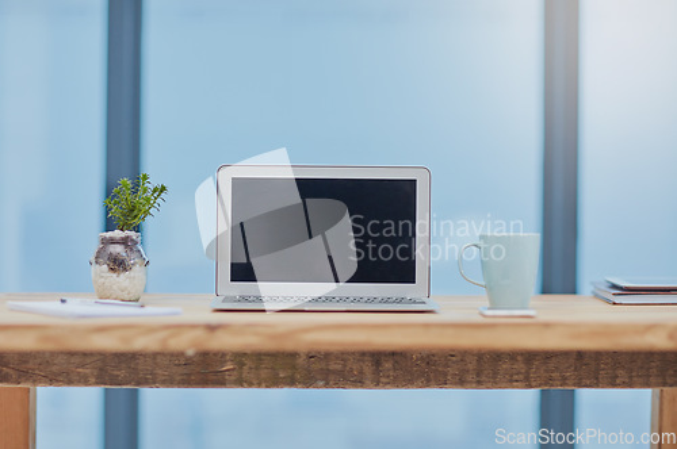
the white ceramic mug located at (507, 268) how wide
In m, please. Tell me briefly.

The white ceramic mug located at (507, 268) measures 0.10m across.

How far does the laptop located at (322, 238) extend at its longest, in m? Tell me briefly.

Taking its longest dimension, the laptop located at (322, 238) measures about 0.31m.

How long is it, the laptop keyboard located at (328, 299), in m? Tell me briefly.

The maximum extent of the laptop keyboard located at (328, 299) is roughly 0.28m.

